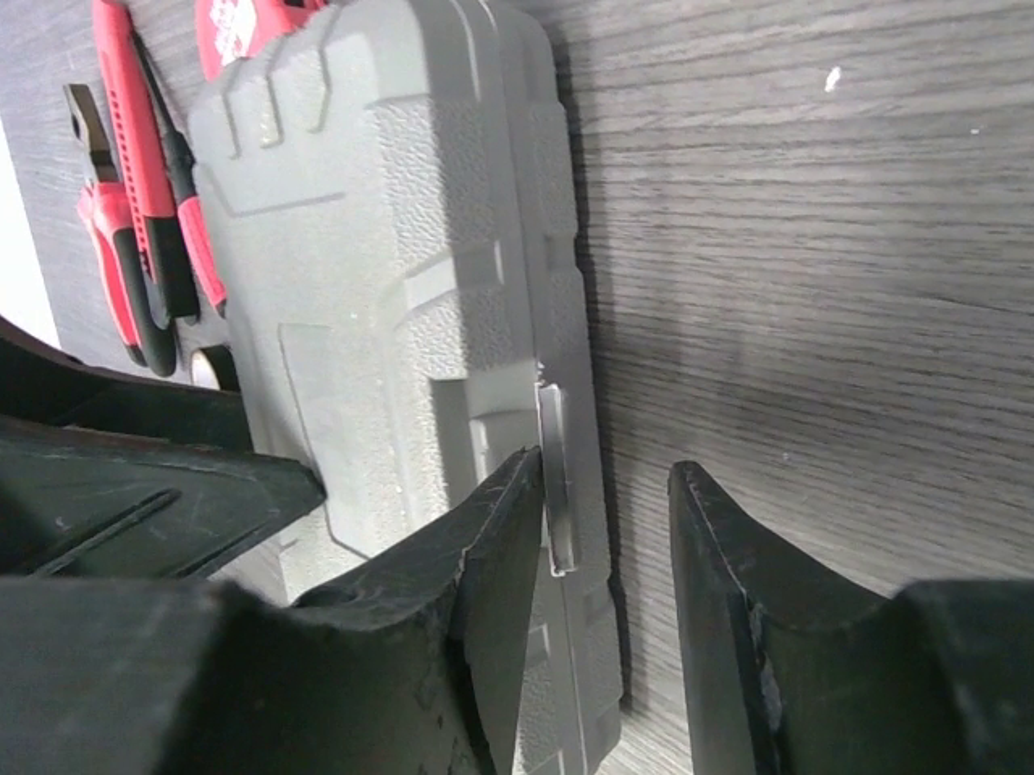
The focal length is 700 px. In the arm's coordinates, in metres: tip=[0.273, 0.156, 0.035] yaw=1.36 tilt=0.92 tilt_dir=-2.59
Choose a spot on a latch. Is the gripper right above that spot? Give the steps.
Latch: pixel (556, 485)
Going straight down, the gripper lands at: (673, 441)
Offset right in the image ~ -0.008 m
Offset up in the image ~ -0.004 m
Image right, in the arm's axes = (cos(yaw), sin(yaw)) = (cos(1.36), sin(1.36)) = (0.209, 0.978)
Image up, in the arm's axes = (-sin(yaw), cos(yaw)) = (-0.978, 0.209)
Move = offset right * image right + offset up * image up = -0.008 * (0.209, 0.978) + (-0.004) * (-0.978, 0.209) = (0.002, -0.009) m
Goal = tip + move = (0.273, 0.156) + (0.002, -0.009) = (0.275, 0.147) m
Distance to move = sqrt(0.002**2 + (-0.009)**2) = 0.009 m
Lined up (within 0.02 m)? 0.009 < 0.02, so yes
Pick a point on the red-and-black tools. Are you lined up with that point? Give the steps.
Red-and-black tools: pixel (139, 226)
Going straight down, the gripper lands at: (673, 441)
Offset right in the image ~ -0.327 m
Offset up in the image ~ 0.042 m
Image right, in the arm's axes = (cos(yaw), sin(yaw)) = (cos(1.36), sin(1.36)) = (0.209, 0.978)
Image up, in the arm's axes = (-sin(yaw), cos(yaw)) = (-0.978, 0.209)
Move = offset right * image right + offset up * image up = -0.327 * (0.209, 0.978) + 0.042 * (-0.978, 0.209) = (-0.109, -0.311) m
Goal = tip + move = (0.273, 0.156) + (-0.109, -0.311) = (0.164, -0.155) m
Distance to move = sqrt((-0.109)**2 + (-0.311)**2) = 0.330 m
Lined up (within 0.02 m)? 0.330 >= 0.02, so no
